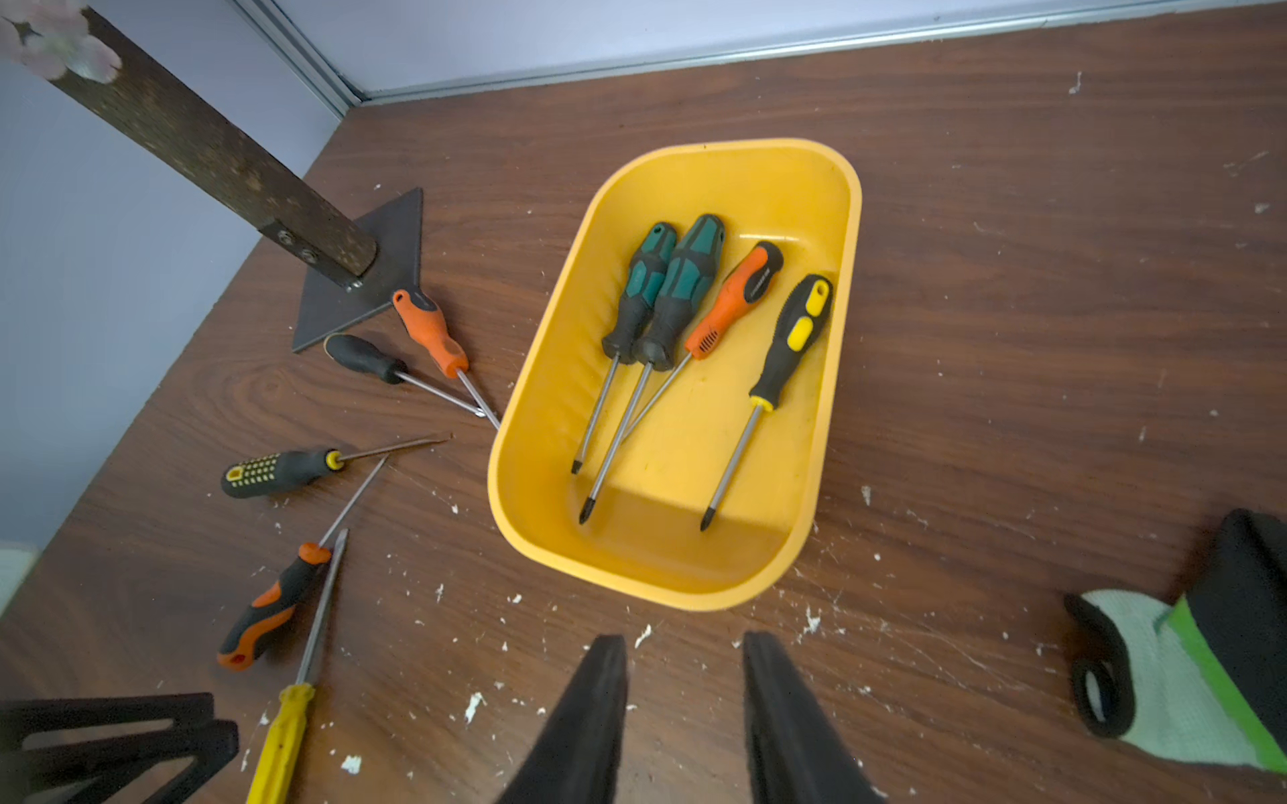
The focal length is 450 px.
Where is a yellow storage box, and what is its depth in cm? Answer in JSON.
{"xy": [669, 591], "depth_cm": 18.5}
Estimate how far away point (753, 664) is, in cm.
8.6
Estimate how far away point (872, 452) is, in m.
0.25
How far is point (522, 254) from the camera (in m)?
0.41
